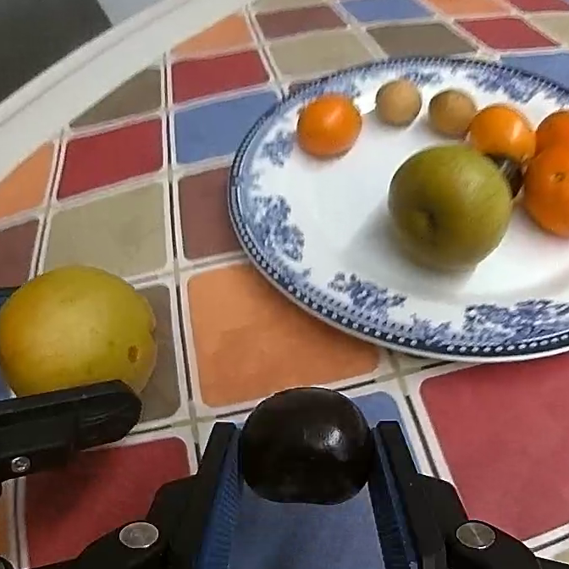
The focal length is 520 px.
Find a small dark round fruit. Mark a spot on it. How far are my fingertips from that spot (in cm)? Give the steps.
Where the fingertips would meet: pixel (309, 441), depth: about 12.9 cm
Small dark round fruit: pixel (305, 447), depth: about 10.3 cm
Ahead = object depth - fingertip depth = 10.3 - 12.9 = -2.6 cm
Right of the fingertips: about -0.1 cm
Down from the fingertips: about -0.6 cm
Distance = sqrt(ahead^2 + right^2 + down^2) = sqrt((-2.6)^2 + (-0.1)^2 + (-0.6)^2) = 2.7 cm
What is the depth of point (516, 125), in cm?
22.9
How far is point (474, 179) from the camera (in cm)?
18.0
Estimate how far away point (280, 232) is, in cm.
22.4
